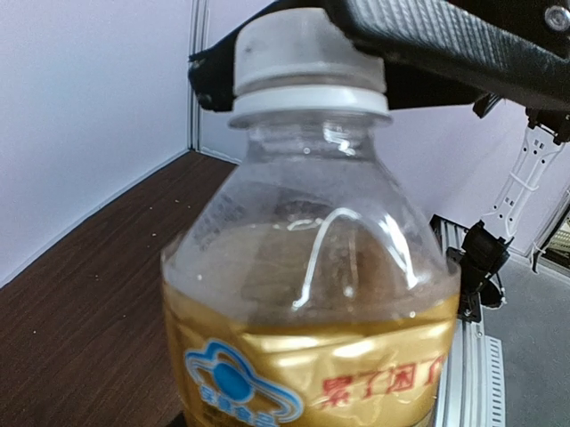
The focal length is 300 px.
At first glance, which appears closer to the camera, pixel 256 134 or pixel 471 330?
pixel 256 134

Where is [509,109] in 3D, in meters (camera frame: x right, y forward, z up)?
(0.478, 0.508, 0.248)

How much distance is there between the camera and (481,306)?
0.491 metres

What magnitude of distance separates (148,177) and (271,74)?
0.704m

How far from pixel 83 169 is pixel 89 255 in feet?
0.609

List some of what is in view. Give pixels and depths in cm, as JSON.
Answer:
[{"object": "amber bottle", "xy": [307, 294], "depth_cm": 5.1}]

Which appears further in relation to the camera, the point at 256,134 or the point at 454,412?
the point at 454,412

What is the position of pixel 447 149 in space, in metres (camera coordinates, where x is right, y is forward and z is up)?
(0.360, 0.620, 0.171)

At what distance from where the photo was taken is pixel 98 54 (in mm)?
429

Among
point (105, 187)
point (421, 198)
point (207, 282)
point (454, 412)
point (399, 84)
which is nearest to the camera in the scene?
point (207, 282)

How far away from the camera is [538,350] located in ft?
1.348

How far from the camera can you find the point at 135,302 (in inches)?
15.65

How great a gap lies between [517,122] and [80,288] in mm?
913

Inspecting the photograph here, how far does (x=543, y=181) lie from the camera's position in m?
0.536

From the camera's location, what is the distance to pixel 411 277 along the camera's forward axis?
56mm

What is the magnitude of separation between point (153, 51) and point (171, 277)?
710mm

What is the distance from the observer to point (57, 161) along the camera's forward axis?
0.432m

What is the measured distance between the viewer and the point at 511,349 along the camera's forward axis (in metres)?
0.414
